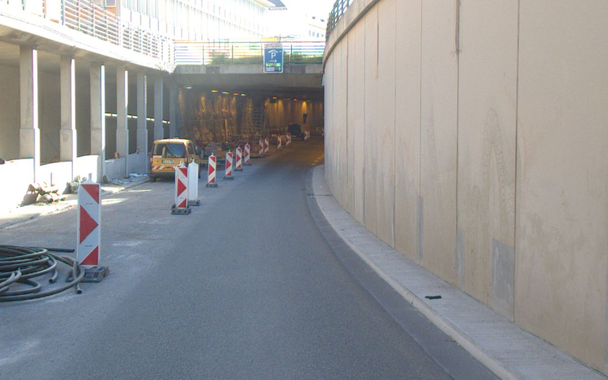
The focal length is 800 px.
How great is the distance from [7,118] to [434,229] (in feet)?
88.4

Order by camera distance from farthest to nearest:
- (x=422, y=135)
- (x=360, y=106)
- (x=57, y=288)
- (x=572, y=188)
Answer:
(x=360, y=106)
(x=422, y=135)
(x=57, y=288)
(x=572, y=188)

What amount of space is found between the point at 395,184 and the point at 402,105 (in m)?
1.40

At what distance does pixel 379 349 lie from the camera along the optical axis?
683 centimetres

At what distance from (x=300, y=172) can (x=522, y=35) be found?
34.5 meters

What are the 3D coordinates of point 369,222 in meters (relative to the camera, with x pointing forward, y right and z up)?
(17.04, 1.37, -0.66)

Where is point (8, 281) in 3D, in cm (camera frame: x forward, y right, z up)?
(943, -355, -104)

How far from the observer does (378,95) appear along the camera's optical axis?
15.4 m

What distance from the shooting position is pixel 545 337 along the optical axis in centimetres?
677

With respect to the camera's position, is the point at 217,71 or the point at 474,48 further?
the point at 217,71

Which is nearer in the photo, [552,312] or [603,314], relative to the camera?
[603,314]

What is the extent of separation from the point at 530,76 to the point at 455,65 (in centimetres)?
249

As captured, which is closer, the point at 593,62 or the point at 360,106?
the point at 593,62

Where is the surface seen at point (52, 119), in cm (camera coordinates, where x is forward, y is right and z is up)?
(3927, -1258, 333)

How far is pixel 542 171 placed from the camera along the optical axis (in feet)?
22.6

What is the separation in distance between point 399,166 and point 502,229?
5.38 meters

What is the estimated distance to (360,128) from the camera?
1848cm

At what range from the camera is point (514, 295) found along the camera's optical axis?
7.60m

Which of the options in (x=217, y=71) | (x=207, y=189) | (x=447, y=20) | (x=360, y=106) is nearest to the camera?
(x=447, y=20)

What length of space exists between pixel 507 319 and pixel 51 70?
35.2 m

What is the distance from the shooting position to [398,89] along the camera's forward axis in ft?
43.2

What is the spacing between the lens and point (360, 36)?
18.4 metres

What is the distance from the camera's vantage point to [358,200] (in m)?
19.0
